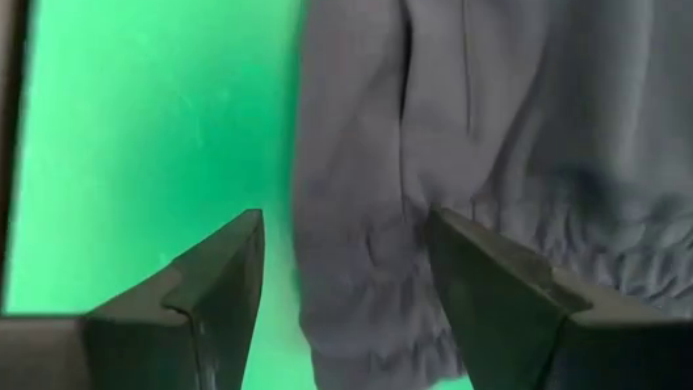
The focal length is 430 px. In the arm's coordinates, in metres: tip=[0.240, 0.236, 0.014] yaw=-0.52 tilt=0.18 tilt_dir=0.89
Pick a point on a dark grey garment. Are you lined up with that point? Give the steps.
Dark grey garment: pixel (512, 93)
Going straight down, the gripper lands at: (336, 210)
Error right in the picture: about 0.055 m
Error up in the picture: about 0.036 m
Picture right, in the arm's axes = (cos(yaw), sin(yaw)) = (cos(-0.52), sin(-0.52)) = (0.868, -0.497)
Picture up, in the arm's axes = (-sin(yaw), cos(yaw)) = (0.497, 0.868)
Move = error right * picture right + error up * picture up = 0.055 * (0.868, -0.497) + 0.036 * (0.497, 0.868) = (0.066, 0.004) m
New position = tip + move = (0.240, 0.236) + (0.066, 0.004) = (0.306, 0.240) m
Distance to move = sqrt(0.066^2 + 0.004^2) = 0.066 m
Lined up (within 0.02 m)? 0.066 >= 0.02, so no
